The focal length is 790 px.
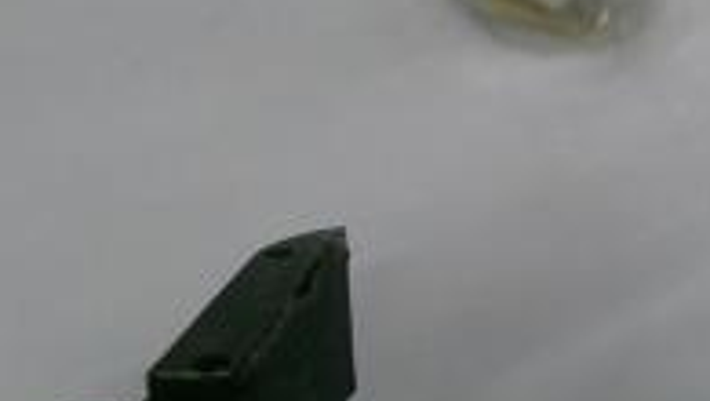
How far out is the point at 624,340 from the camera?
0.127 meters

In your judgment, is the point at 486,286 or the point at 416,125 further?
the point at 416,125

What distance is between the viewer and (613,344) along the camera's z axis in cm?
12.7

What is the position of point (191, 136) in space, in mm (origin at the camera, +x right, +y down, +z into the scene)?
(-30, -12, 160)

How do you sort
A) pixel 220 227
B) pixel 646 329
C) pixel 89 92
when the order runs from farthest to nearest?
1. pixel 89 92
2. pixel 220 227
3. pixel 646 329

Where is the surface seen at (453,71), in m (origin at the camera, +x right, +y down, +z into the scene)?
(0.021, -0.027, 0.165)

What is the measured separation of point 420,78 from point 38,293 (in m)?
0.080

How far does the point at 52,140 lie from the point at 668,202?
0.384 feet

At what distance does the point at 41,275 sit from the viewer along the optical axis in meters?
0.145

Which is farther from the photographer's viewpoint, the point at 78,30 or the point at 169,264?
the point at 78,30

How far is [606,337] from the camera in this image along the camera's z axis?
12.8cm

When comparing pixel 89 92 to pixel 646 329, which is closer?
pixel 646 329

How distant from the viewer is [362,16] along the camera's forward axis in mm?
176

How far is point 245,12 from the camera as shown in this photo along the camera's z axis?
17.9cm

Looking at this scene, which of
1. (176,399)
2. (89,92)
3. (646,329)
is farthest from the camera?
(89,92)

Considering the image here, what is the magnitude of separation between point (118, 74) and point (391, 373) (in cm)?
8.6

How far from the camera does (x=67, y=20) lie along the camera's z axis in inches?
7.16

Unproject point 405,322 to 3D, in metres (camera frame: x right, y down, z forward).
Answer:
(0.009, 0.021, 0.133)

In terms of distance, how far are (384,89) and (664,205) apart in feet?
0.199

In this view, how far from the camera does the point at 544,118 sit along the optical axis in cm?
15.6

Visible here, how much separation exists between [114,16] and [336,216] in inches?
2.82

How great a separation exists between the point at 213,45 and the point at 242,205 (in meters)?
0.042

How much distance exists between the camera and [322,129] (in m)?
0.159
